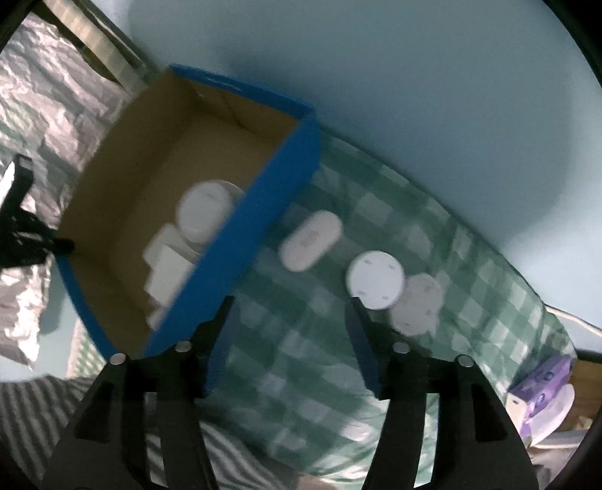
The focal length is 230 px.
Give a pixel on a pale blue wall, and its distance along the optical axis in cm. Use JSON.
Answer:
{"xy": [414, 94], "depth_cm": 14.6}

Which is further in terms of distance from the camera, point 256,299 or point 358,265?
point 256,299

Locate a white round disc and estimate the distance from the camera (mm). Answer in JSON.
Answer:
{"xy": [376, 279], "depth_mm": 214}

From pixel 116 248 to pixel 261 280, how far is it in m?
0.249

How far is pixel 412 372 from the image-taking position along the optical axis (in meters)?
0.059

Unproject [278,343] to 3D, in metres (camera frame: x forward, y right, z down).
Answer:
(0.243, -0.016, 0.109)

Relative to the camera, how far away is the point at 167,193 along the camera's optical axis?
0.292 m

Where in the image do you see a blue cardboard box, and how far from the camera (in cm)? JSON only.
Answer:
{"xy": [241, 241], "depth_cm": 20.0}

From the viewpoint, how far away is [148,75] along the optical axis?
14.72 inches

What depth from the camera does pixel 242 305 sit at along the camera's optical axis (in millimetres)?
255

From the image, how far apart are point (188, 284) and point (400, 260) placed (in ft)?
0.700

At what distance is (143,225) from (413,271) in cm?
36.4

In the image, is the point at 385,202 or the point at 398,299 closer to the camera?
the point at 398,299

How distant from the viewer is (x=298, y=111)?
0.571 ft

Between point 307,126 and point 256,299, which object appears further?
point 256,299

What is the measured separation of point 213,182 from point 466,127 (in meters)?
0.233

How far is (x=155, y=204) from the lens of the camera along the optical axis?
293 mm

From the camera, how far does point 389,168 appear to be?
25.4 cm

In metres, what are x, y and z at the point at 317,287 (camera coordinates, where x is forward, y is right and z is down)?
(0.248, 0.027, 0.046)

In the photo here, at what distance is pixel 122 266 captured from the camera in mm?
286
